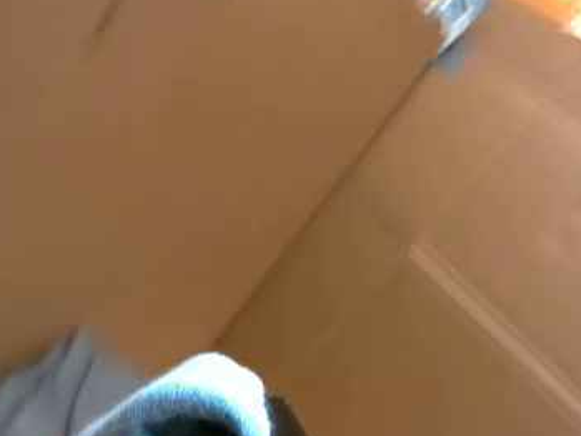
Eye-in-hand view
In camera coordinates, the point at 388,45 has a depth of seven hundred ninety-eight millimetres.
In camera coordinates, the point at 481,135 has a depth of nine hundred thirty-five millimetres.
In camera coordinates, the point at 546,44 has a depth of nine hundred one millimetres.
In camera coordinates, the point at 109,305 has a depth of seven hundred sixty-five millimetres.
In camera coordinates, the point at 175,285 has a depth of eight hundred fifty-five millimetres.
